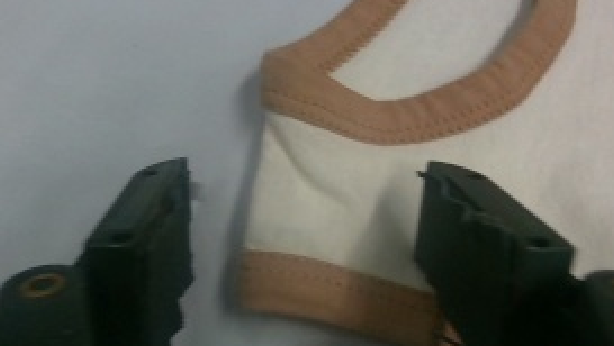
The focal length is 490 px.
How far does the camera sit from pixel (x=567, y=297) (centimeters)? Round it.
7 centimeters
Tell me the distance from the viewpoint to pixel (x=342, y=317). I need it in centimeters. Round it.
10 centimeters
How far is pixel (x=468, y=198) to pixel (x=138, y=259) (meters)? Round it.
0.05 meters
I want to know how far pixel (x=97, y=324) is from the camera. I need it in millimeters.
67 millimeters
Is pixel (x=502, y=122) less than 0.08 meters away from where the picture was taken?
No
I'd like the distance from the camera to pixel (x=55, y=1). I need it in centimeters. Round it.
13 centimeters
